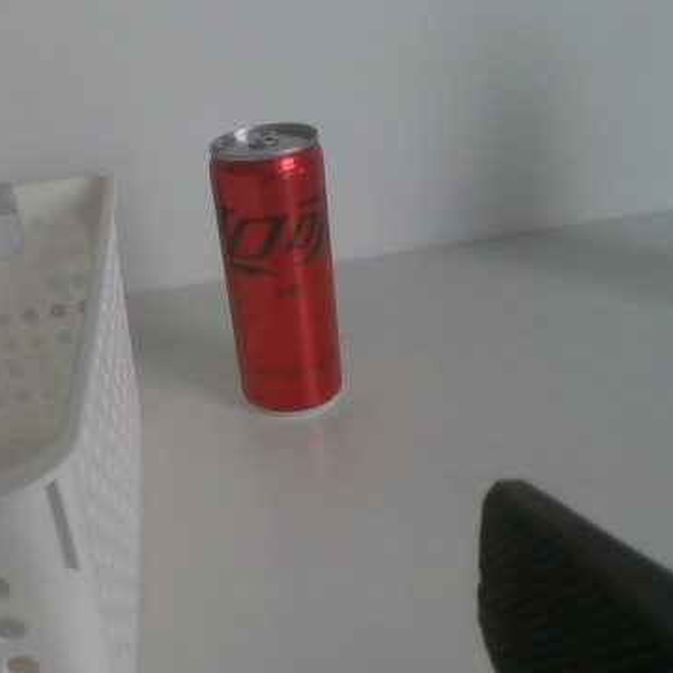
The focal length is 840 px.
1. What is the Euclidean distance from the gripper fingertips to the red can?
A: 239.8 cm
B: 59.6 cm
C: 119.5 cm
D: 29.7 cm
D
